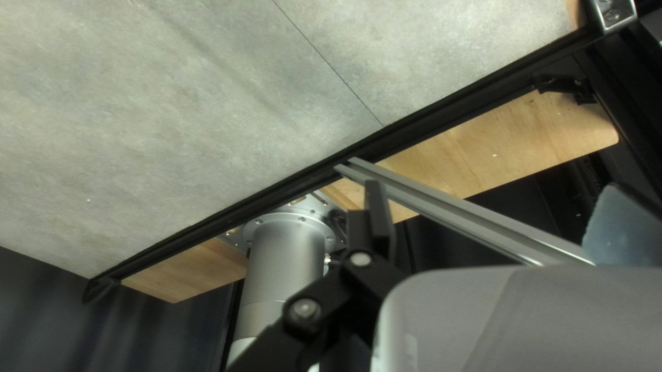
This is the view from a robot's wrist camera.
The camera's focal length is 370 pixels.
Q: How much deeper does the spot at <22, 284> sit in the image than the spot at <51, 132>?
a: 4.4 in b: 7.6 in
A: b
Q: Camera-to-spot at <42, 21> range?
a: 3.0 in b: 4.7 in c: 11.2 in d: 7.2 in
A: c
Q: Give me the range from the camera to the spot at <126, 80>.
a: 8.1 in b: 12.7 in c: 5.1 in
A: b
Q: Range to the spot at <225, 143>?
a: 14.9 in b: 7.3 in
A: a
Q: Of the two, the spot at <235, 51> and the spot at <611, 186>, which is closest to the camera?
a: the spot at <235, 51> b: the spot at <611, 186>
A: b
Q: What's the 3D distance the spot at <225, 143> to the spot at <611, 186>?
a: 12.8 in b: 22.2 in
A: a
